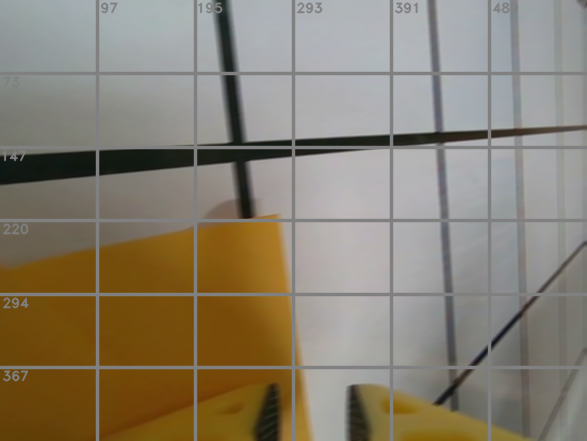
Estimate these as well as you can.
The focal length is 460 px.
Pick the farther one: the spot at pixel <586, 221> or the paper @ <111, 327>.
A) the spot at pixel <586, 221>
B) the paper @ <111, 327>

A

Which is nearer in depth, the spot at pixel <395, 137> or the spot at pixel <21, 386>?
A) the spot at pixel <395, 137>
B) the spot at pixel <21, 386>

B

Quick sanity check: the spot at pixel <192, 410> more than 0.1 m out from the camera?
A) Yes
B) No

B

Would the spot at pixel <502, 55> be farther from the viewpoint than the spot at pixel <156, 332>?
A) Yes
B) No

A

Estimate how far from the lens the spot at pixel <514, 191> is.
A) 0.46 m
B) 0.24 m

B

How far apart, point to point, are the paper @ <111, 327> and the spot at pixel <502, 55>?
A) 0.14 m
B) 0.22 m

B

